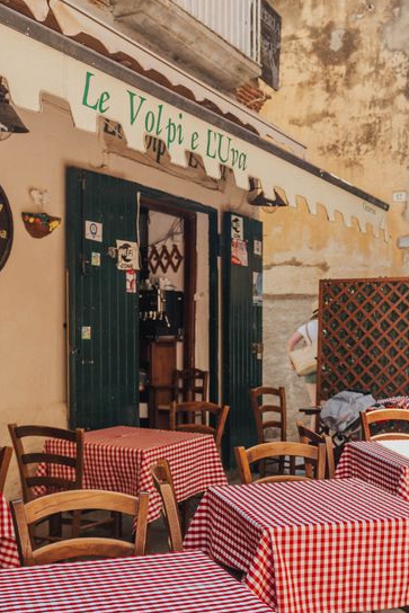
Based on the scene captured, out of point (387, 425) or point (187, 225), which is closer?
point (387, 425)

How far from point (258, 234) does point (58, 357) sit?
11.3ft

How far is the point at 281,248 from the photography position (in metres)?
10.9

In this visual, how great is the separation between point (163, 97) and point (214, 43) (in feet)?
9.61

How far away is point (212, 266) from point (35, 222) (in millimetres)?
2636

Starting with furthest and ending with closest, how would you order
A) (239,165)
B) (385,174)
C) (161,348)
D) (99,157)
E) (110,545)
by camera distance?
(385,174) > (161,348) > (99,157) > (239,165) > (110,545)

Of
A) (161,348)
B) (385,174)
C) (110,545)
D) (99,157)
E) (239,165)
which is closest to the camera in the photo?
(110,545)

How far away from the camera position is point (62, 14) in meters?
4.25

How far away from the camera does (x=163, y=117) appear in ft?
14.5

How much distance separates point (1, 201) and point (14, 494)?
6.46 ft

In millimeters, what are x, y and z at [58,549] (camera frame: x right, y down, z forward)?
(-433, 721, 2424)

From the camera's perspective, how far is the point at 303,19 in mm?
10844

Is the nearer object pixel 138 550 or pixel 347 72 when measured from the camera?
pixel 138 550

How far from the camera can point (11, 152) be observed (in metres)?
5.73

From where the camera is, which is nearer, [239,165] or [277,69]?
[239,165]

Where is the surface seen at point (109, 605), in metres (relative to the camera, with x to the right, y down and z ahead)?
(-0.23, 0.72, 1.95)

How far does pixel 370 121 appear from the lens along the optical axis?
33.5ft

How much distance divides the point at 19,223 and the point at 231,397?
10.4 ft

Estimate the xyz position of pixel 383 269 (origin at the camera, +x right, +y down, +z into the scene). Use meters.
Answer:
(2.22, -0.45, 10.08)

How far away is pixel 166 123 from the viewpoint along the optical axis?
14.6ft

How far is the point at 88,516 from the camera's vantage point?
19.2 feet

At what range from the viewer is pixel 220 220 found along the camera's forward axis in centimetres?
827

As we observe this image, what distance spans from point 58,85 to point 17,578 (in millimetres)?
2216
